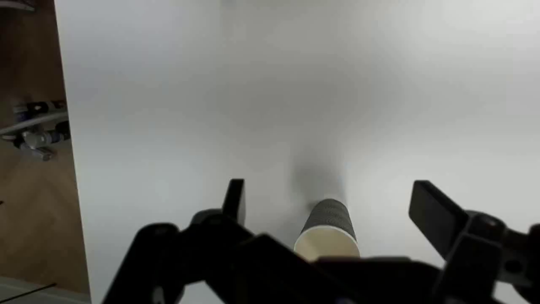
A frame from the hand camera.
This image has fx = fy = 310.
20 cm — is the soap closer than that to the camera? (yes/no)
Not in the image.
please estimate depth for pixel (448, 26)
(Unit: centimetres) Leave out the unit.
41.4
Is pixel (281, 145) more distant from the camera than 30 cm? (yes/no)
Yes.
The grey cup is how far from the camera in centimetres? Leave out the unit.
43.2
